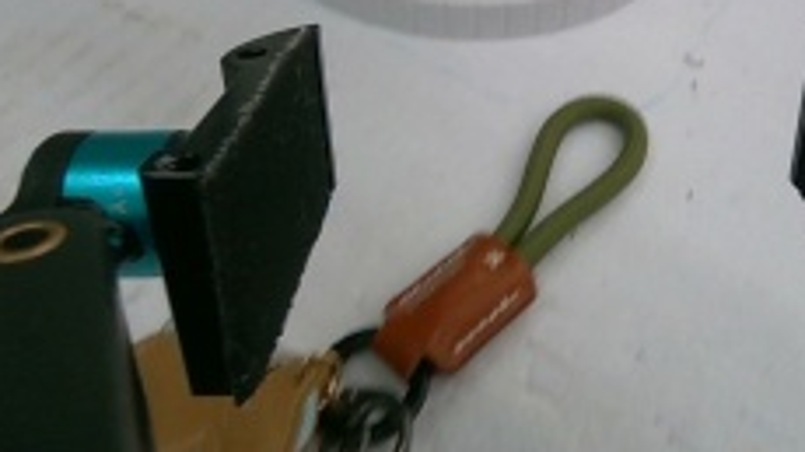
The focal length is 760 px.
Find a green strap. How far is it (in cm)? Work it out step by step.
Pixel: (593, 110)
Endpoints: (536, 142), (600, 206)
Size in the image = √((600 - 536)² + (206 - 142)²) = 91 px
Physical size ≈ 2.6 cm
Distance = focal length · physical size / size in the image = 760 · 2.6 / 91 = 21.7 cm
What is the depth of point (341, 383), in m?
0.171
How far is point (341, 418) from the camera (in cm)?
16.0
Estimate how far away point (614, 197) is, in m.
0.211
